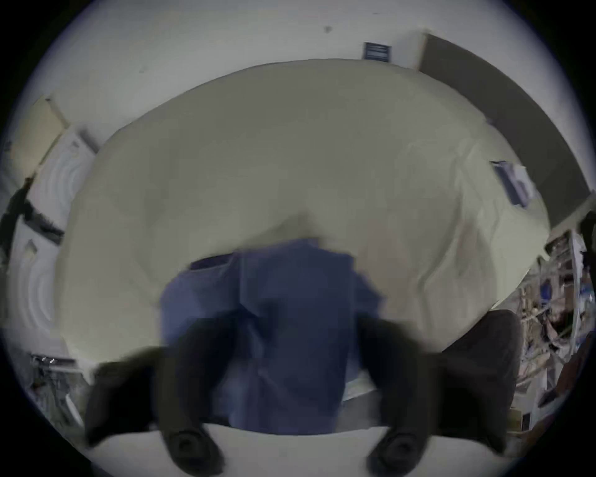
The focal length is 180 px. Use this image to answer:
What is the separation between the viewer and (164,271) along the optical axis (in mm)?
213

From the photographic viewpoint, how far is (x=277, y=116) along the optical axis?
32.9 centimetres

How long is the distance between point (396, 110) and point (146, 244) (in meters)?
0.627

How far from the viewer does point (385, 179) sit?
24.8 centimetres

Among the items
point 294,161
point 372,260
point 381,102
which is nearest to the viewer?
point 372,260

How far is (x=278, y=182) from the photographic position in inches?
10.06

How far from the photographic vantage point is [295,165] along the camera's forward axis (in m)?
0.266

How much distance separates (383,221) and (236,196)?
215 mm

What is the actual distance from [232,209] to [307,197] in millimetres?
110

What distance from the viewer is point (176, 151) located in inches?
12.66

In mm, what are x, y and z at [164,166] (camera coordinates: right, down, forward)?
(-305, -165, 304)

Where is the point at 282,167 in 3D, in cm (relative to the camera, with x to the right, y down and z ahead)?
(-2.6, -11.5, 26.6)

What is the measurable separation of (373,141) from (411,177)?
3.96 inches

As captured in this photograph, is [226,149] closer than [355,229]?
No

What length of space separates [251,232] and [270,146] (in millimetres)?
170

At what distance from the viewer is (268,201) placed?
0.243 meters

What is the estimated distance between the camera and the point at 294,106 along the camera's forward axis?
0.345 metres

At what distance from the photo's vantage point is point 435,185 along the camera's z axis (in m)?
0.240

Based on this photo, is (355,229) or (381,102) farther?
(381,102)

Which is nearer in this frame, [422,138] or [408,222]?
[408,222]

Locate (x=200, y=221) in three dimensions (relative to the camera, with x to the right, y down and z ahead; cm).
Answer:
(-14.7, -2.6, 23.9)

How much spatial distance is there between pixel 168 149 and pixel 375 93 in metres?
0.592

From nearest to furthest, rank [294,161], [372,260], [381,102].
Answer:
[372,260] < [294,161] < [381,102]
